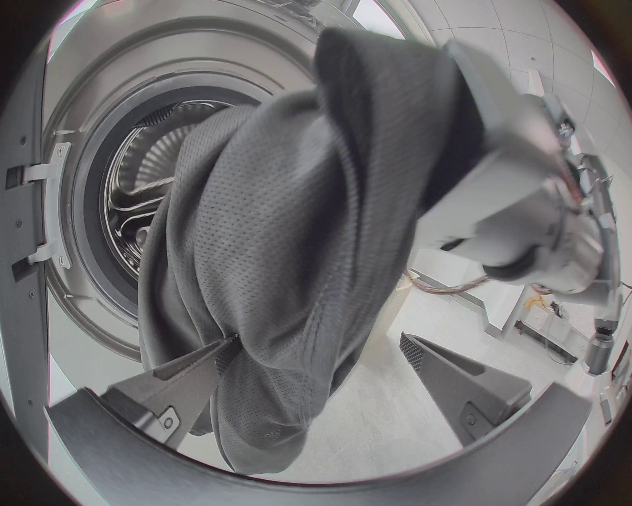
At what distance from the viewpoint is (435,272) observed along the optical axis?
2079mm

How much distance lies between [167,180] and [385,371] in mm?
923

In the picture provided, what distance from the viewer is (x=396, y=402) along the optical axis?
1.393ft

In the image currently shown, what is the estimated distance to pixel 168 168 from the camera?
0.29 metres

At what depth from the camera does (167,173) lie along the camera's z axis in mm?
294

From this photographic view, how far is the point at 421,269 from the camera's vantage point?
2.16m

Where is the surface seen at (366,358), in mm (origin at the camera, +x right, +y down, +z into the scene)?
(206, 432, 613)

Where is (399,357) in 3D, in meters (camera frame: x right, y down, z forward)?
(0.376, 0.470, 0.649)

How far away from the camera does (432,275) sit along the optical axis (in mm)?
2088

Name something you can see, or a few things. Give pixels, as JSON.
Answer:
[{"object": "hanging cloth", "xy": [283, 251]}]

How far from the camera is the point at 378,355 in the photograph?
64.1 cm

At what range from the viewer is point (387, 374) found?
54.5cm
